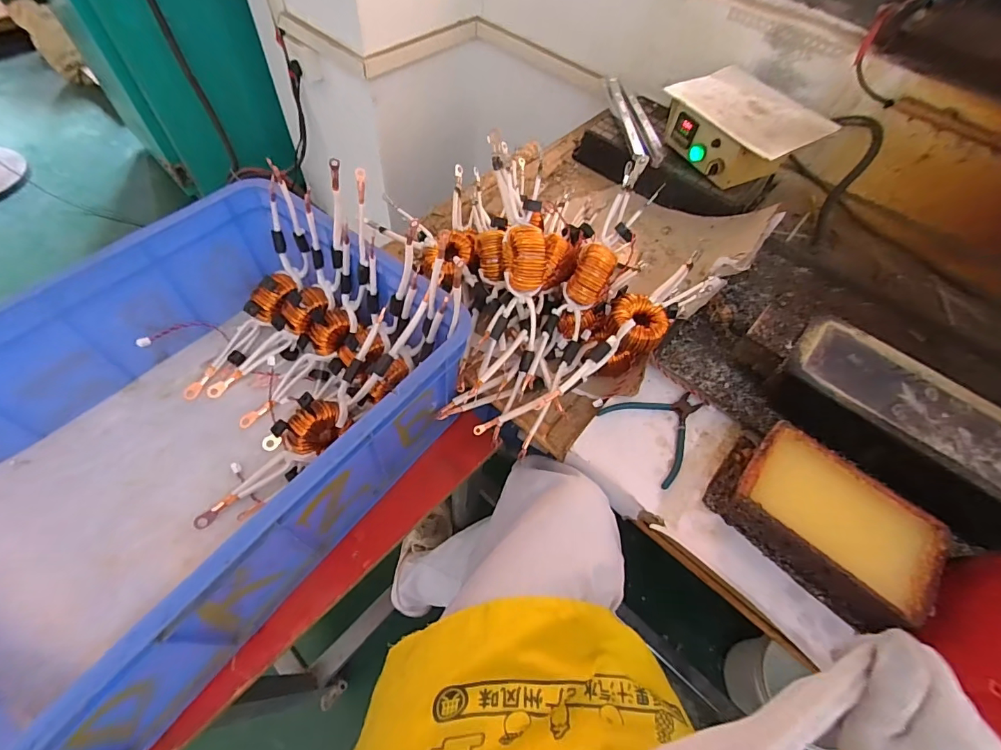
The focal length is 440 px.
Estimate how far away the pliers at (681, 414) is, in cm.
61.4
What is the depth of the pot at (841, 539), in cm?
52.1
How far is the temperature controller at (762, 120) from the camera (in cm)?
86.6
